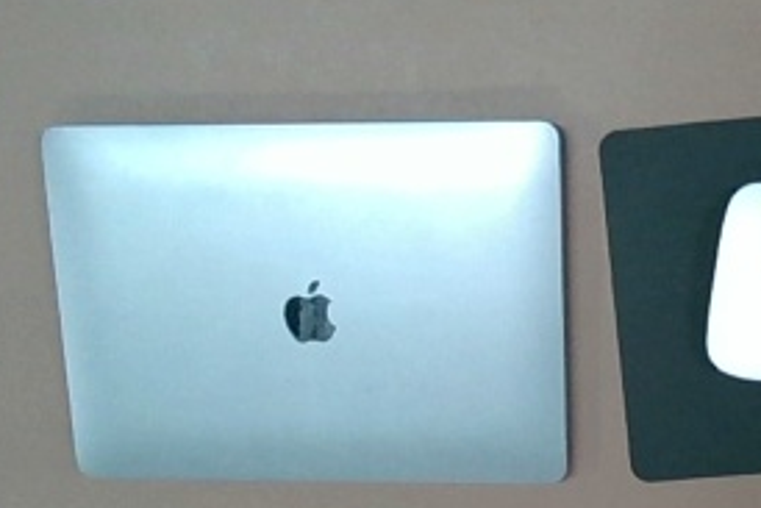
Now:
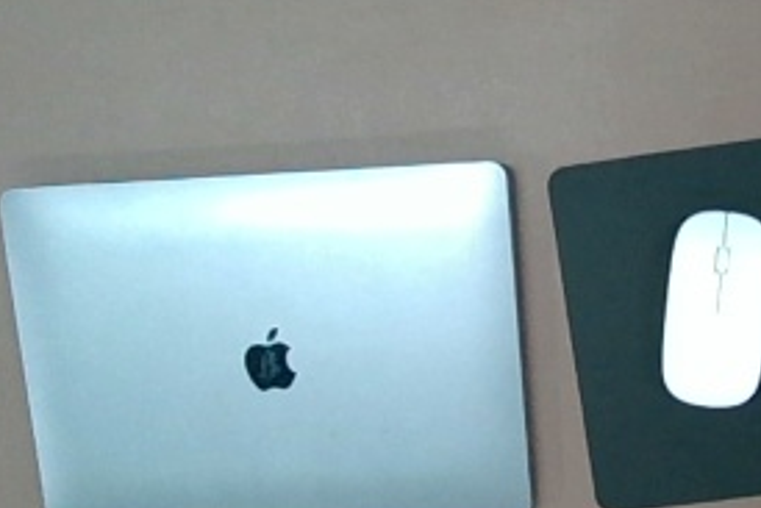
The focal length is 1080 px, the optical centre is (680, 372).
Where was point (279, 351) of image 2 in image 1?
[319, 303]
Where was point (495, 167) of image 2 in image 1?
[547, 128]
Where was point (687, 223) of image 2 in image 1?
[738, 193]
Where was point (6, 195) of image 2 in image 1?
[49, 133]
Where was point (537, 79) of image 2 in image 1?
[594, 40]
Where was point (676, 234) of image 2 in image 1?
[727, 204]
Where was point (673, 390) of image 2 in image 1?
[716, 360]
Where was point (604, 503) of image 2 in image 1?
[639, 472]
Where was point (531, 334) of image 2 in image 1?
[575, 298]
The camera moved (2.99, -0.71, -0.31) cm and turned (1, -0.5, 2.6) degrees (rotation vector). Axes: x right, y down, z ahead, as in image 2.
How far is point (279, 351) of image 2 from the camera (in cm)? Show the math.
Same point in image 1: (319, 303)
Lens distortion: small
Corrected for the turn = (319, 303) rotated by (-1, 0.5, -2.6) degrees = (327, 338)
Disparity in x = 327 - 279 = 48 px
Pixels from centre = 327 - 680 = -353 px
Depth = (focal length × move right - pixels from centre × move ahead) / disparity = (1080 × 2.99 - (-353) × (-0.31)) / 48 = (3229.2 - 109.43) / 48 = 3119.77 / 48 = 65.0 cm
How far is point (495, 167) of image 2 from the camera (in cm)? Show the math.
Same point in image 1: (547, 128)
Lens distortion: small
Corrected for the turn = (547, 128) rotated by (-1, 0.5, -2.6) degrees = (547, 154)
Disparity in x = 547 - 495 = 52 px
Pixels from centre = 547 - 680 = -133 px
Depth = (focal length × move right - pixels from centre × move ahead) / disparity = (1080 × 2.99 - (-133) × (-0.31)) / 52 = (3229.2 - 41.23) / 52 = 3187.97 / 52 = 61.3 cm
